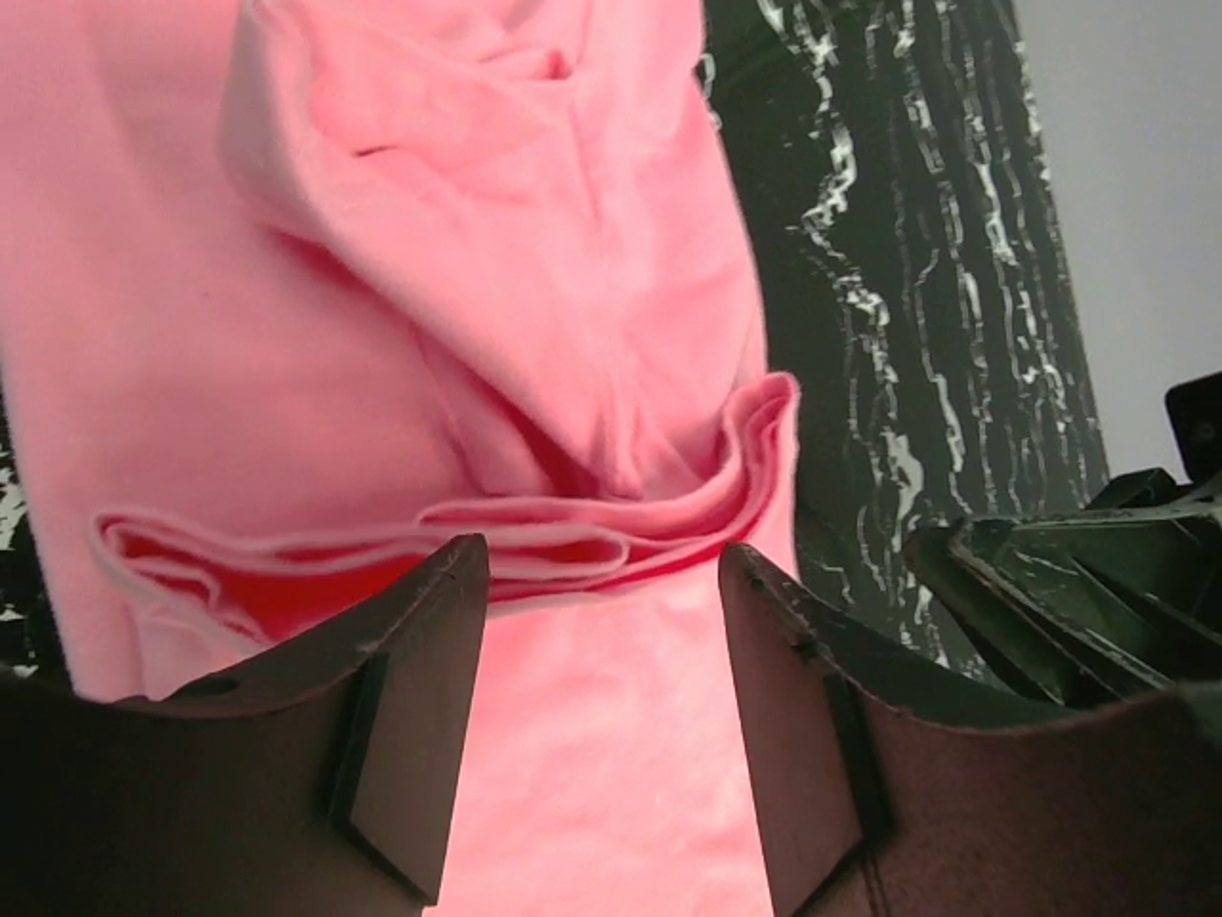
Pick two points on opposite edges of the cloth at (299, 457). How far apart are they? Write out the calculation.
True size ≈ 19.0 cm
Edge pixels: (18, 457), (793, 457)
Size in the image = 793 - 18 = 775 px
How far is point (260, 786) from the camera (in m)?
0.061
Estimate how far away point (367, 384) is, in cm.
18.3
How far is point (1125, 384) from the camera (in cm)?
53.3
